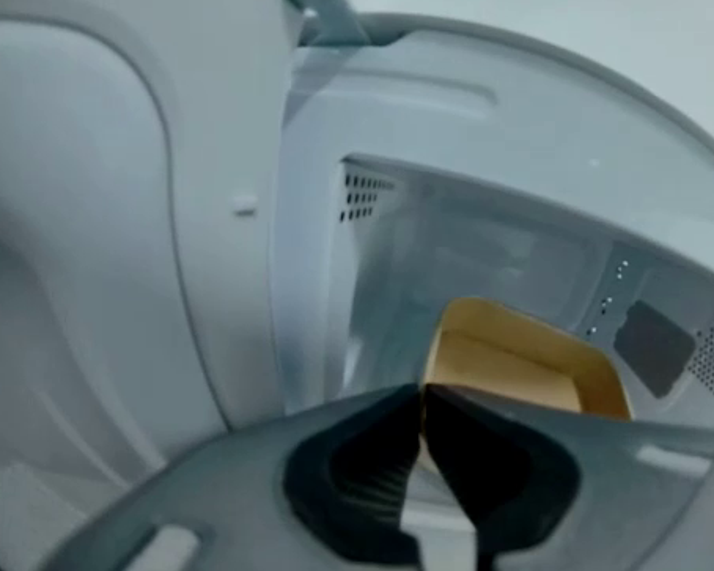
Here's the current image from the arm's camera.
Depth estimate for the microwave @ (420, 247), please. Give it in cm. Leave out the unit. 33.9
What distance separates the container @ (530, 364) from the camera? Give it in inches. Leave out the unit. 5.6
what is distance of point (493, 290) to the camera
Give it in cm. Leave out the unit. 32.4
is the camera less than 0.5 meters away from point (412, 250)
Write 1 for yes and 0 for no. 1
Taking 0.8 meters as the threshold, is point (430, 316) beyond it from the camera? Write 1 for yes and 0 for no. 0
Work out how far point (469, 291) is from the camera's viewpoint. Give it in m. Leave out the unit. 0.338
